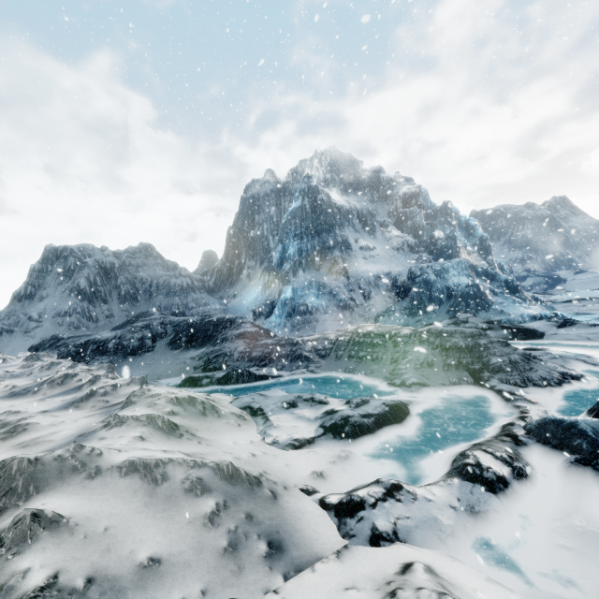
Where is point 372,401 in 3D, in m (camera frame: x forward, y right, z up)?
(7.87, 1.93, -2.67)

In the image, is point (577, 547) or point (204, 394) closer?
point (577, 547)

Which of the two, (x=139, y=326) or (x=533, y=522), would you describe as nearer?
(x=533, y=522)

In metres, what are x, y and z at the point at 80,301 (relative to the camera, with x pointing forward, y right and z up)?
(28.86, -21.06, -0.23)

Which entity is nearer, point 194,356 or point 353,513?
point 353,513

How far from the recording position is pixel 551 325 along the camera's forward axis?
52.9 feet

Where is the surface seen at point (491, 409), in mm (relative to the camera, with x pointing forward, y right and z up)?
(7746, 4974, -2844)

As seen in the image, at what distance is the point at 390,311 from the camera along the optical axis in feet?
83.1

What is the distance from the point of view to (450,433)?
696cm

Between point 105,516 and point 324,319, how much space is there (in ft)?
68.8

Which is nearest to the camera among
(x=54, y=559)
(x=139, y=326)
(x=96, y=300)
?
(x=54, y=559)

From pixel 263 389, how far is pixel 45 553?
8.95 meters

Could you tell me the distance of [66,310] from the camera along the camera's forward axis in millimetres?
27969

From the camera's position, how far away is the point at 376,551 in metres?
3.52

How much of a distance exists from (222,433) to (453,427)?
5458 millimetres

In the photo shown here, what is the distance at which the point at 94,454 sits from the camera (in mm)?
4281

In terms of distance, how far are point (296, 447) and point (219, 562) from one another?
3186 mm

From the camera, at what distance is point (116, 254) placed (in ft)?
117

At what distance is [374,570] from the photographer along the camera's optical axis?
3180 millimetres

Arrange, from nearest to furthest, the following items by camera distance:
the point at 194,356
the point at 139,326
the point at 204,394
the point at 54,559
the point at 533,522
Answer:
the point at 54,559
the point at 533,522
the point at 204,394
the point at 194,356
the point at 139,326

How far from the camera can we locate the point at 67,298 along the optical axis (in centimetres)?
2911

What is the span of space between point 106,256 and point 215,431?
3353 centimetres

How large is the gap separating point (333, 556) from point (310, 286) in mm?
23351
